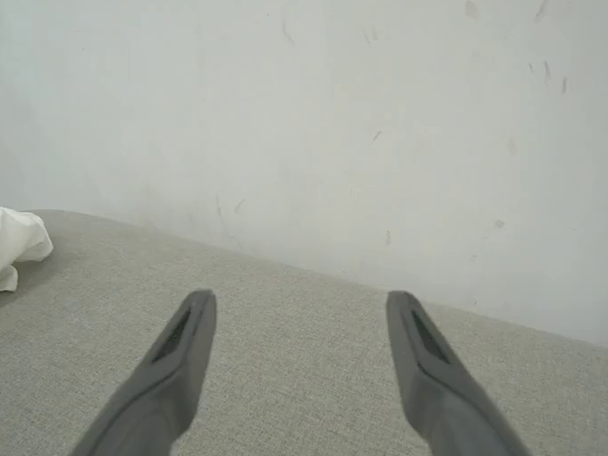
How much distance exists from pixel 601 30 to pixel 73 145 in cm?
76.1

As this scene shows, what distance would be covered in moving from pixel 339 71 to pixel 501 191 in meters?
0.23

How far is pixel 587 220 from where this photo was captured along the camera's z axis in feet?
1.49

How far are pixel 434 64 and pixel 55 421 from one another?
452mm

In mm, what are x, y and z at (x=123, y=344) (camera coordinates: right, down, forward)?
(-138, 89, 332)

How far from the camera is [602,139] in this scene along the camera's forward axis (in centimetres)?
42.1

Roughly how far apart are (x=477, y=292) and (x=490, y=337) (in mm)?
183

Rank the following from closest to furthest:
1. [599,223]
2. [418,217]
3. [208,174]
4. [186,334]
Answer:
1. [186,334]
2. [599,223]
3. [418,217]
4. [208,174]

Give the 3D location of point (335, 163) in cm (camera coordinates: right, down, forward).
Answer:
(3.9, -8.1, 55.8)

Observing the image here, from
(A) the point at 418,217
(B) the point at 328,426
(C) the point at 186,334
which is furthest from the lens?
(A) the point at 418,217

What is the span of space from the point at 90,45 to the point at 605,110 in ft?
2.17

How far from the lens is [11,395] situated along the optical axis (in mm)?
284

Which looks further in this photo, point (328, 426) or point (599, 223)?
point (599, 223)

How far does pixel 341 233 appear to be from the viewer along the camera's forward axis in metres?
0.60

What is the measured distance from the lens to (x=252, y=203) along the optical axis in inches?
25.31

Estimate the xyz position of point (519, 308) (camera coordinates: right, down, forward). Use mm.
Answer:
(260, 98, 527)

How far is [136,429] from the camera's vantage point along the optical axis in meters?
0.07

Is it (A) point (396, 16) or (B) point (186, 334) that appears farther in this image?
(A) point (396, 16)

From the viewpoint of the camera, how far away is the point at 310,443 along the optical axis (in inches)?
10.11

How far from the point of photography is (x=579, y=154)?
0.43 meters

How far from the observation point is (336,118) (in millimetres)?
532

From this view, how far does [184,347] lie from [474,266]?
1.640ft

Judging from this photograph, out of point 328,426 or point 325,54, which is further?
point 325,54
